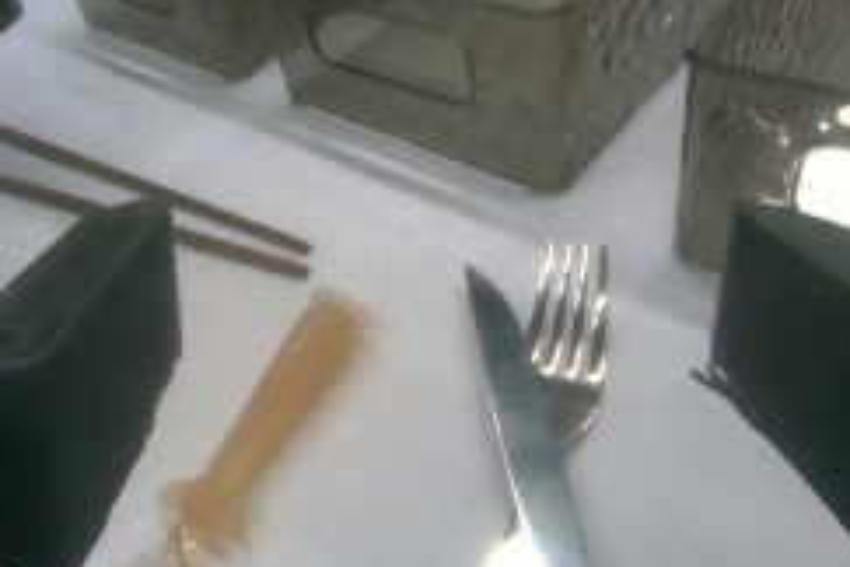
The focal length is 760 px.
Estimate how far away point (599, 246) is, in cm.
26.4
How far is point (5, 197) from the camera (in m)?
0.344
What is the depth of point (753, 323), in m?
0.084
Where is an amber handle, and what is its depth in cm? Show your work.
Location: (204, 498)
Opposite edges: (190, 529), (358, 309)
Apparent size = sqrt((358 - 190)^2 + (529 - 309)^2) = 277 px
True size: about 8.2 cm
Depth = focal length * true size / apparent size = 760 * 8.2 / 277 = 22.5 cm
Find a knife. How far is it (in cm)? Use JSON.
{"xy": [543, 554], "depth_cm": 17.8}
